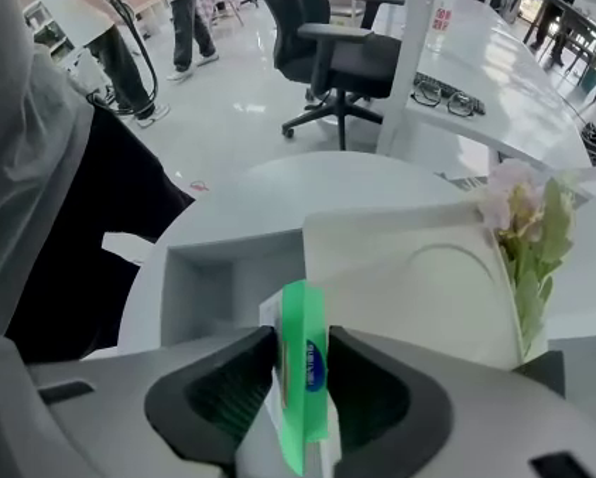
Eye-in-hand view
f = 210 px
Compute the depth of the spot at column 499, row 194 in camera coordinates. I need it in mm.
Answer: 122 millimetres
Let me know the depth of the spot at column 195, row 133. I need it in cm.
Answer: 123.3 centimetres
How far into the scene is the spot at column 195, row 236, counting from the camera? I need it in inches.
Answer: 9.8 inches
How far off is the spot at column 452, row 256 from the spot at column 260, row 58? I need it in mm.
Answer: 2175 millimetres
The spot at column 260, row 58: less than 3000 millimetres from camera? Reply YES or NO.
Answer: YES
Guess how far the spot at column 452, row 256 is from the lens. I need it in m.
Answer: 0.131 metres
